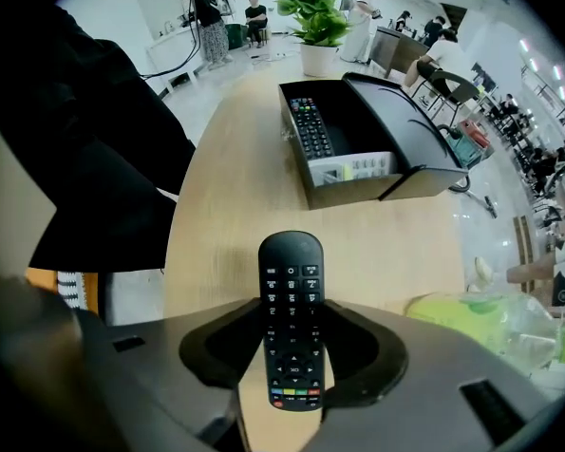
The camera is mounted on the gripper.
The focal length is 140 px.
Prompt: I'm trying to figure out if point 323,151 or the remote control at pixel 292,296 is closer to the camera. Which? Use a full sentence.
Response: When point 323,151 and the remote control at pixel 292,296 are compared by distance to the camera, the closer is the remote control at pixel 292,296.

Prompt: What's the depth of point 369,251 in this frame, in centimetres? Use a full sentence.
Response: The camera sees point 369,251 at a depth of 16.9 cm.

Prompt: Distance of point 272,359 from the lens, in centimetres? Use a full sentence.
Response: In camera coordinates, point 272,359 has a depth of 8.7 cm.

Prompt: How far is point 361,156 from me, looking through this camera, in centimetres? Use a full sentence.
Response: The depth of point 361,156 is 15.3 cm.

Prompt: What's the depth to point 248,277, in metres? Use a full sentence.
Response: The distance from the camera to point 248,277 is 0.170 m.

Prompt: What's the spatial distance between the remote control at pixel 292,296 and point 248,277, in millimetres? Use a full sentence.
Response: The vector from the remote control at pixel 292,296 to point 248,277 has a length of 93 mm.

